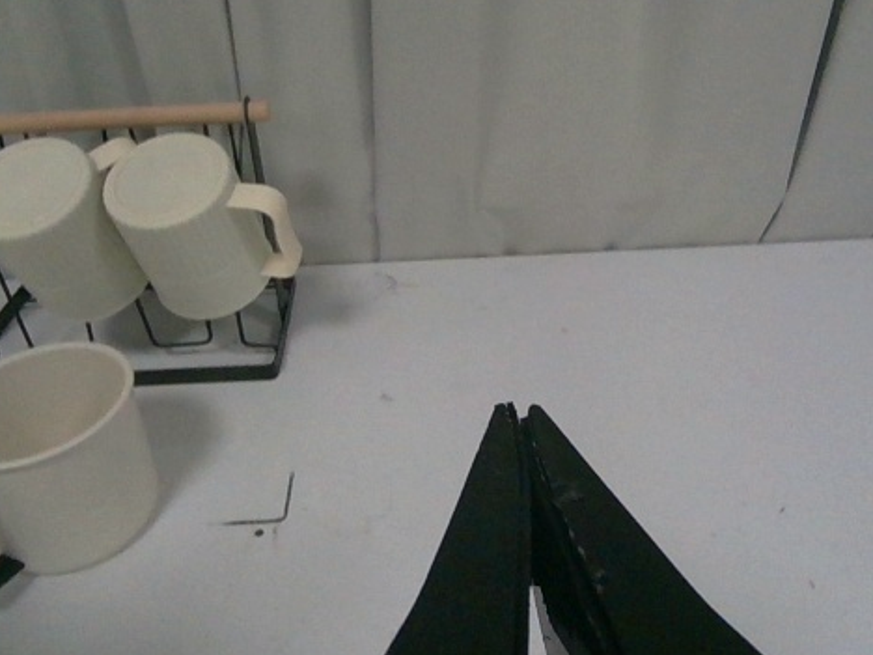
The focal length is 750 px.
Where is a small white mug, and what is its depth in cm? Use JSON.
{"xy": [30, 200], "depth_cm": 41.9}
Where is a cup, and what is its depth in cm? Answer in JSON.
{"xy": [40, 433], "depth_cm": 42.1}
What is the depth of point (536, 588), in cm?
8.7
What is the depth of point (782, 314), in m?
0.579
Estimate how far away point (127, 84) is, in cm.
53.8
